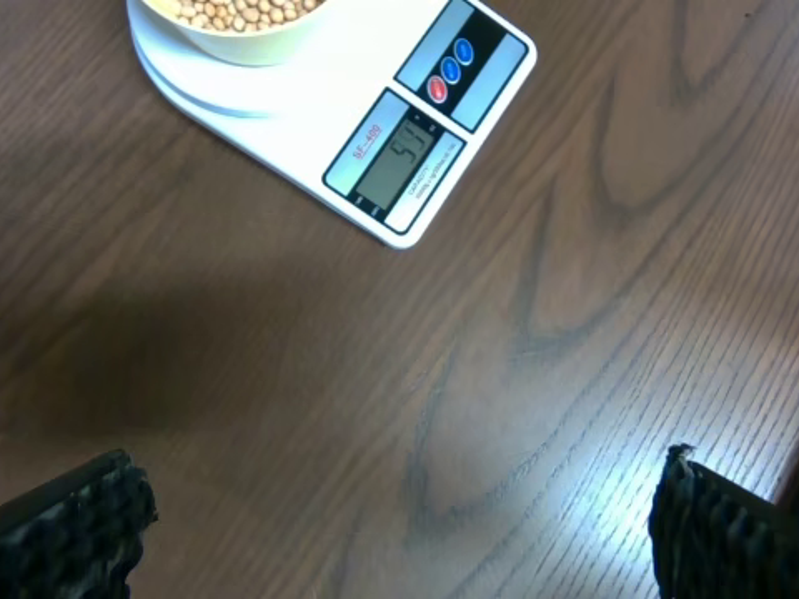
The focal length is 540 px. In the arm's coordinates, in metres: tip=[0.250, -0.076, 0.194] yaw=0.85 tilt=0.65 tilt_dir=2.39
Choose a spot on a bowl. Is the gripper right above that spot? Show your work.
Bowl: at (252, 49)
Where the gripper would land: (394, 435)
Gap right in the image ≈ -0.069 m
Gap up in the image ≈ 0.179 m
Image right, in the arm's axes = (cos(yaw), sin(yaw)) = (cos(0.85), sin(0.85)) = (0.660, 0.751)
Image up, in the arm's axes = (-sin(yaw), cos(yaw)) = (-0.751, 0.660)
Move = gap right × image right + gap up × image up = -0.069 × (0.660, 0.751) + 0.179 × (-0.751, 0.660) = (-0.180, 0.066) m
New position = tip + move = (0.250, -0.076) + (-0.180, 0.066) = (0.070, -0.010) m
Length of the move = √((-0.180)² + 0.066²) = 0.192 m
Lined up (within 0.02 m)? 0.192 ≥ 0.02, so no
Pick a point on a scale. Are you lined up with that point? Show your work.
Scale: at (365, 118)
Where the gripper would land: (394, 435)
Gap right in the image ≈ -0.018 m
Gap up in the image ≈ 0.172 m
Image right, in the arm's axes = (cos(yaw), sin(yaw)) = (cos(0.85), sin(0.85)) = (0.660, 0.751)
Image up, in the arm's axes = (-sin(yaw), cos(yaw)) = (-0.751, 0.660)
Move = gap right × image right + gap up × image up = -0.018 × (0.660, 0.751) + 0.172 × (-0.751, 0.660) = (-0.141, 0.100) m
New position = tip + move = (0.250, -0.076) + (-0.141, 0.100) = (0.109, 0.024) m
Length of the move = √((-0.141)² + 0.100²) = 0.173 m
Lined up (within 0.02 m)? 0.173 ≥ 0.02, so no
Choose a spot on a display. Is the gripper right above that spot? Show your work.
Display: at (410, 143)
Where the gripper would land: (394, 435)
Gap right in the image ≈ 0.007 m
Gap up in the image ≈ 0.160 m
Image right, in the arm's axes = (cos(yaw), sin(yaw)) = (cos(0.85), sin(0.85)) = (0.660, 0.751)
Image up, in the arm's axes = (-sin(yaw), cos(yaw)) = (-0.751, 0.660)
Move = gap right × image right + gap up × image up = 0.007 × (0.660, 0.751) + 0.160 × (-0.751, 0.660) = (-0.116, 0.111) m
New position = tip + move = (0.250, -0.076) + (-0.116, 0.111) = (0.134, 0.035) m
Length of the move = √((-0.116)² + 0.111²) = 0.161 m
Lined up (within 0.02 m)? 0.161 ≥ 0.02, so no
